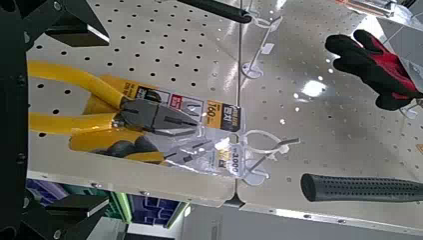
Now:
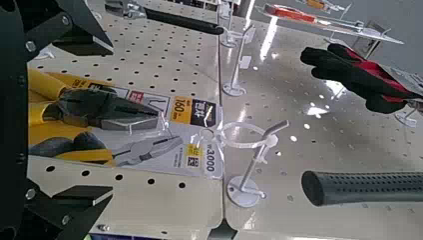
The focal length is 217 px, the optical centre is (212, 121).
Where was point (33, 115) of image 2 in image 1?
[104, 124]
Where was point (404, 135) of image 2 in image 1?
[401, 127]
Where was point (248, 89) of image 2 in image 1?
[266, 71]
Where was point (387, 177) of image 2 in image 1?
[371, 183]
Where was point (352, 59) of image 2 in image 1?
[375, 50]
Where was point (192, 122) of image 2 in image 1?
[221, 127]
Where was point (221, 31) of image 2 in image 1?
[249, 20]
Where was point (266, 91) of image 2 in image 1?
[282, 73]
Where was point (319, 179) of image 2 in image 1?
[314, 182]
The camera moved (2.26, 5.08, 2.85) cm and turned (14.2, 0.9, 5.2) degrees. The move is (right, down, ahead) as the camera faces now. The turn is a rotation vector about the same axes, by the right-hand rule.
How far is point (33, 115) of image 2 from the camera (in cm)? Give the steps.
Match in image 1: (104, 124)
Lens distortion: small
With the camera's turn undone = (104, 124) rotated by (-14.2, -0.9, -5.2) degrees = (98, 190)
Shift in y = 190 - 115 = 75 px
Pixels from centre = 190 - 121 = 69 px
Depth = (focal length × move down - pixels from centre × move ahead) / shift = (217 × 5.08 - 69 × 2.85) / 75 = (1102.36 - 196.65) / 75 = 905.71 / 75 = 12.1 cm
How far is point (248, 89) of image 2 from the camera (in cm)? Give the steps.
Match in image 1: (266, 71)
Lens distortion: small
With the camera's turn undone = (266, 71) rotated by (-14.2, -0.9, -5.2) degrees = (259, 121)
Shift in y = 121 - 89 = 32 px
Pixels from centre = 121 - 121 = 0 px
Depth = (focal length × move down - pixels from centre × move ahead) / shift = (217 × 5.08 - 0 × 2.85) / 32 = (1102.36 - 0) / 32 = 1102.36 / 32 = 34.4 cm
